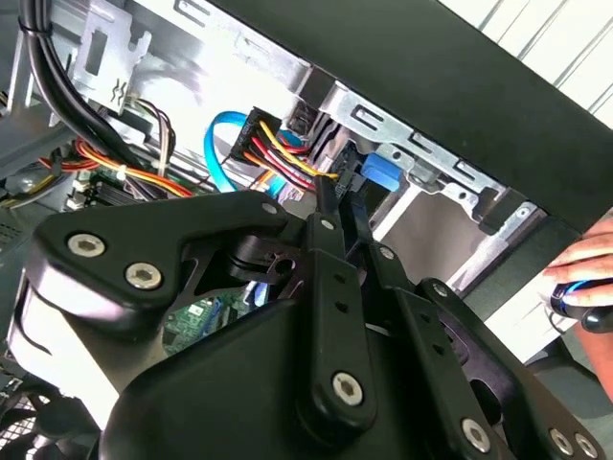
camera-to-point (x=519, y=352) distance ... 448 mm.
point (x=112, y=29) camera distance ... 225 mm.
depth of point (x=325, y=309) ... 80 mm.
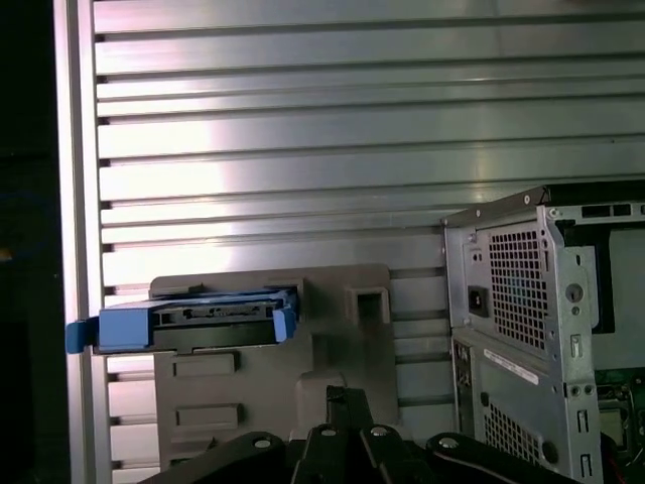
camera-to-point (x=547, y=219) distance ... 208 mm.
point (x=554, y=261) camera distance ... 202 mm.
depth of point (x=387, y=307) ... 327 mm.
